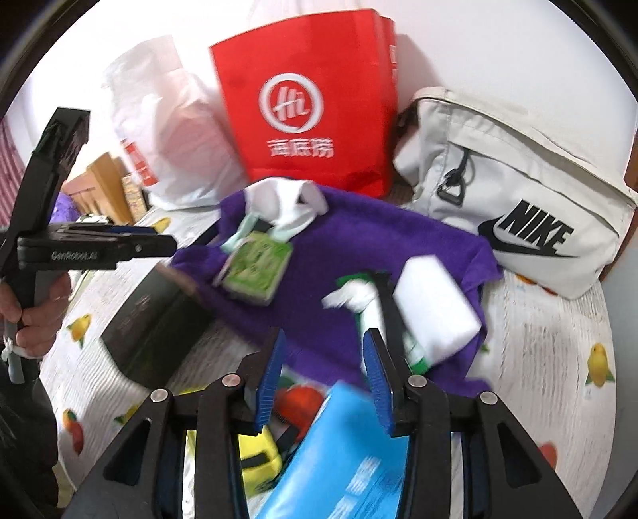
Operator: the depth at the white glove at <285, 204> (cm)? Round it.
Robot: 30
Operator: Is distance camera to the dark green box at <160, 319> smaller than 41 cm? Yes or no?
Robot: yes
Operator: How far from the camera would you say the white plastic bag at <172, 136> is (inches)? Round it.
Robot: 11
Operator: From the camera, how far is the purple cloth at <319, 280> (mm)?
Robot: 269
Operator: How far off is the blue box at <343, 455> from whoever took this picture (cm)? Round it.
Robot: 11
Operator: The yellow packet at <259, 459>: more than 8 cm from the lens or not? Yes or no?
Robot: yes
